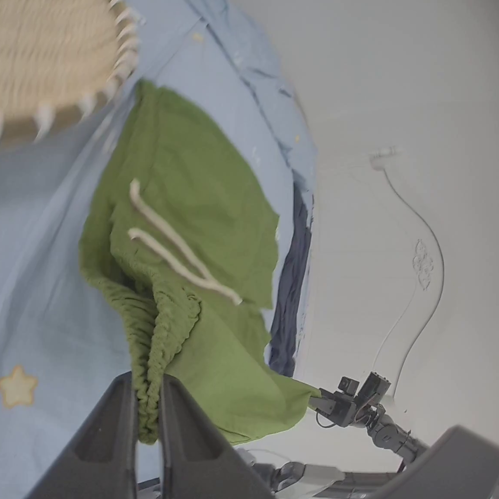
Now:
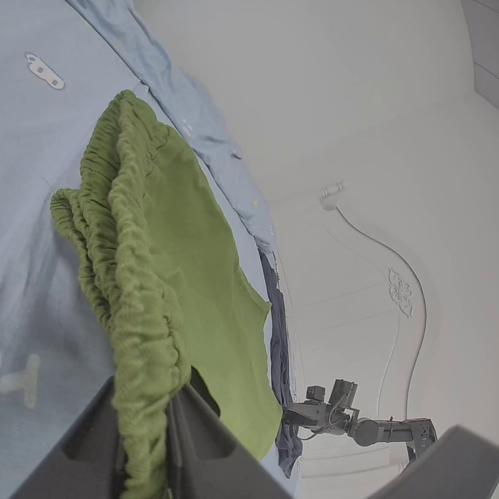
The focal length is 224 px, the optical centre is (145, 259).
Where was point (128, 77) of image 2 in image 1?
[190, 15]
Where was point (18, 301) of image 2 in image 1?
[124, 118]
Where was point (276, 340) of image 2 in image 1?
[291, 257]
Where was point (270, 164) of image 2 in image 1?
[330, 114]
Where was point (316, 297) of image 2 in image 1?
[343, 246]
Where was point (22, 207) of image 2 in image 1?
[127, 82]
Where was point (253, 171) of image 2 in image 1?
[312, 118]
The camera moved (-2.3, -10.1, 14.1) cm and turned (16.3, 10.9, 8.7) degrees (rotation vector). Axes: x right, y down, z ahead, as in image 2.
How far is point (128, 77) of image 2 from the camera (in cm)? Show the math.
Same point in image 1: (190, 15)
Lens distortion: too large to triangulate
Estimated depth ≈ 33.2 cm
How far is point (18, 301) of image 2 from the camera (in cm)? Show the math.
Same point in image 1: (124, 118)
Lens distortion: too large to triangulate
Estimated depth ≈ 10.1 cm
